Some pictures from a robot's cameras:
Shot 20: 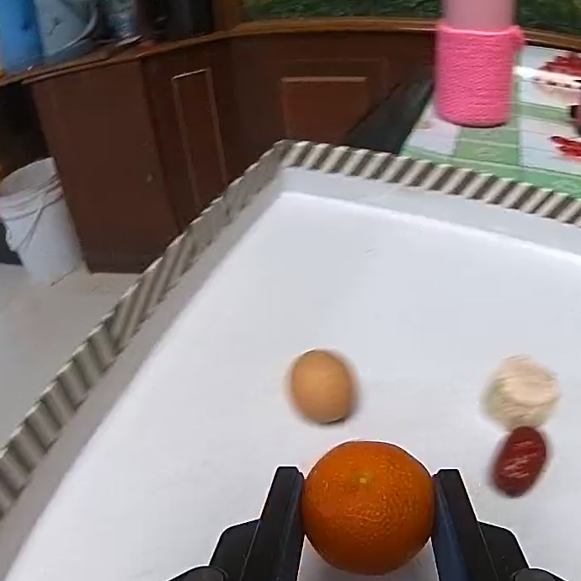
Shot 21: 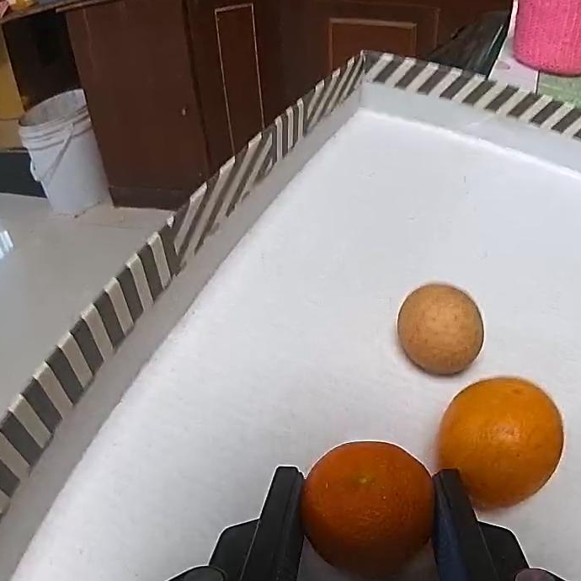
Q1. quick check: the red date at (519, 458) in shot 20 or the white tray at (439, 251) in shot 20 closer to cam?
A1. red date

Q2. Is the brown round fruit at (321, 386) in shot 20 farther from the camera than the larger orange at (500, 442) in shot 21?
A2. Yes

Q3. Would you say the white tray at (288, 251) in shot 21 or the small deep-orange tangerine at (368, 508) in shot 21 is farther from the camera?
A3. white tray

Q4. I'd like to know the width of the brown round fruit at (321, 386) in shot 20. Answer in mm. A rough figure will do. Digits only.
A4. 24

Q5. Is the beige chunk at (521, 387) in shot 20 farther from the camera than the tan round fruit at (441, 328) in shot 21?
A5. Yes

